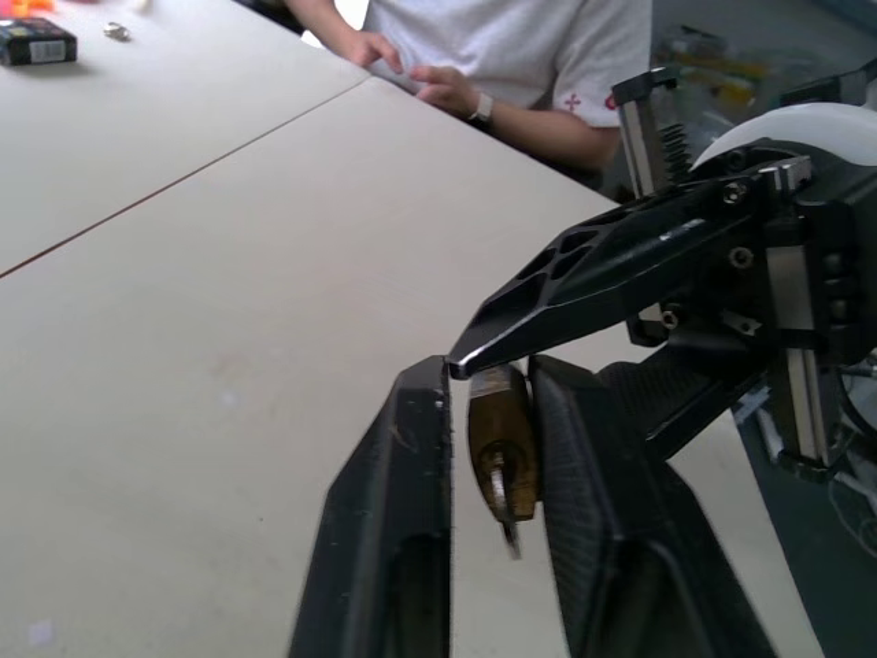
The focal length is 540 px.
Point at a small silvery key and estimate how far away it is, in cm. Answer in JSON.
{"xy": [507, 514], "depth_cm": 8.4}
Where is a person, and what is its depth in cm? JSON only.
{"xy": [507, 56], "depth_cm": 77.7}
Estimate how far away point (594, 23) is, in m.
0.752
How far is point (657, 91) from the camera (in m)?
0.138
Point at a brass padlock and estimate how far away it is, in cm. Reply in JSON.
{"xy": [500, 429], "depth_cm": 8.8}
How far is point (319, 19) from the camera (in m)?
0.761
